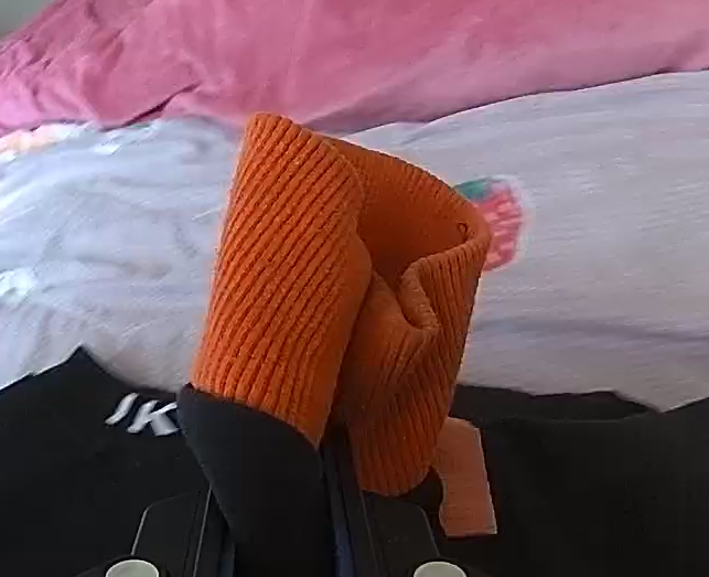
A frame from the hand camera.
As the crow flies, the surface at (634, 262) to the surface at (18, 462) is 30.4 centimetres.
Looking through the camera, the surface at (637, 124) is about 37.7 centimetres away.
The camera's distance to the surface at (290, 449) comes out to 8.8 centimetres.
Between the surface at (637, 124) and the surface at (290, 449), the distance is 36.2 centimetres.
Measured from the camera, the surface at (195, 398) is 8.9 centimetres away.
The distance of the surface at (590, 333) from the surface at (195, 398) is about 22.0 centimetres.
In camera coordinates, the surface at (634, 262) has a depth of 29.7 centimetres.
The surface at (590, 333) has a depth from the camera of 27.3 centimetres.
